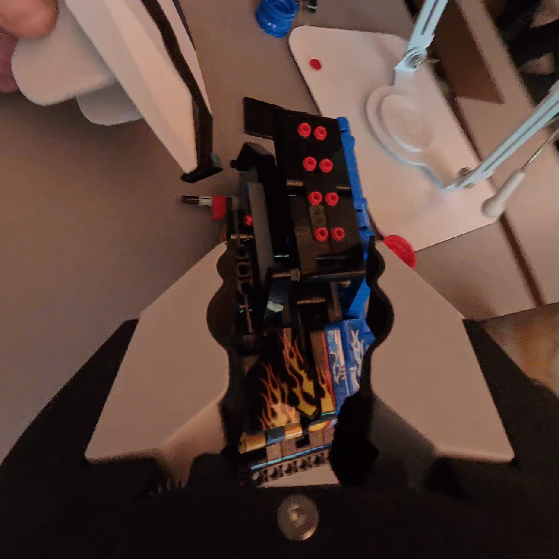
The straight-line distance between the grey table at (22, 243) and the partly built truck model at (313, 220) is 0.15 m.
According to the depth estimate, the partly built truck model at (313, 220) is 0.15 m from the camera.
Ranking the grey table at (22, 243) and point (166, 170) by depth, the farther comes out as point (166, 170).
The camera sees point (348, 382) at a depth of 0.16 m.
